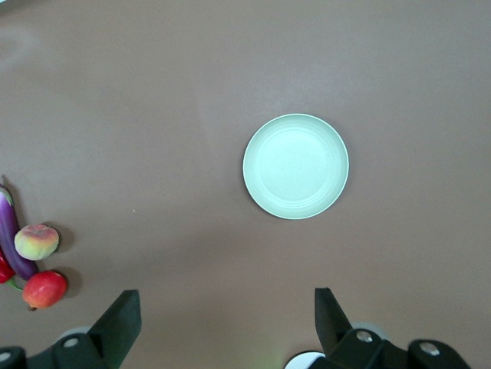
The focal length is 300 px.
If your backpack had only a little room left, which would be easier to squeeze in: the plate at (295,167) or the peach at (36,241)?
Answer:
the peach
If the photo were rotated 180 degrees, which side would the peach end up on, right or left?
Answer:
right
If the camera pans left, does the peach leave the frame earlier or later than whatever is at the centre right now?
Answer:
later
